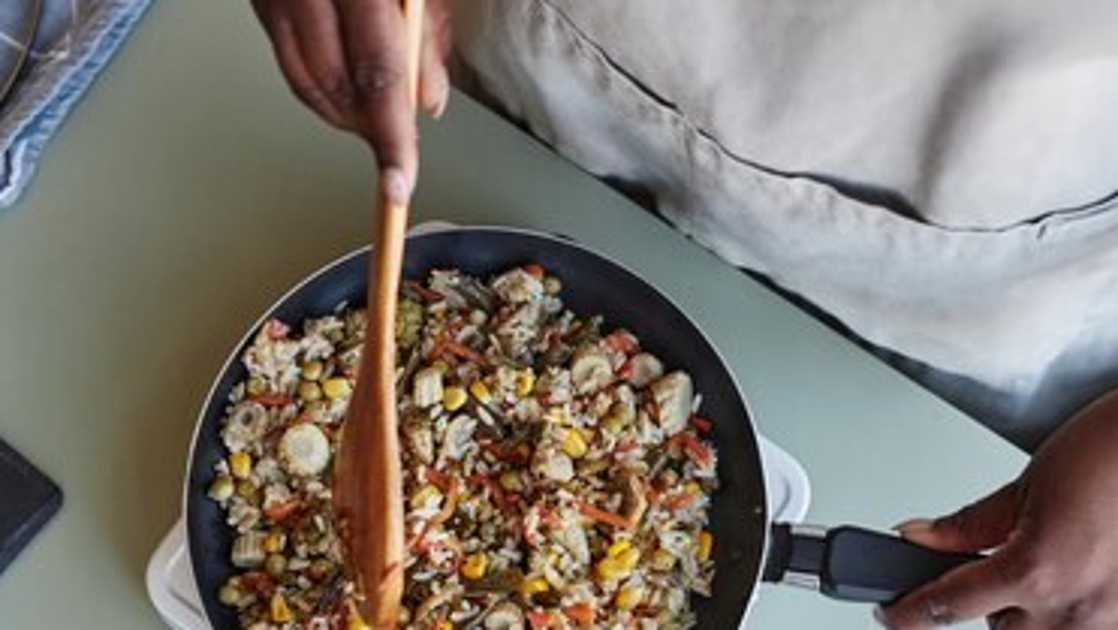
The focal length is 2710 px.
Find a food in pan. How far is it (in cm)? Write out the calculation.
Location: (486, 526)
Endpoints: (227, 429), (691, 610)
Size in pixels = √((691 - 227)² + (610 - 429)²) = 498 px
Actual size ≈ 22.1 cm
Depth = focal length × actual size / size in pixels = 2710 × 22.1 / 498 = 120.3 cm
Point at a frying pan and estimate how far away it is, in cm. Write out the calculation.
Location: (727, 510)
Endpoints: (191, 444), (968, 559)
Size in pixels = √((968 - 191)² + (559 - 444)²) = 785 px
Actual size ≈ 34.8 cm
Depth = focal length × actual size / size in pixels = 2710 × 34.8 / 785 = 120.1 cm
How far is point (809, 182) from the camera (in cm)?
116.0
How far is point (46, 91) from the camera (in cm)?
129.7
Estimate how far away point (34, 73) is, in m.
1.307
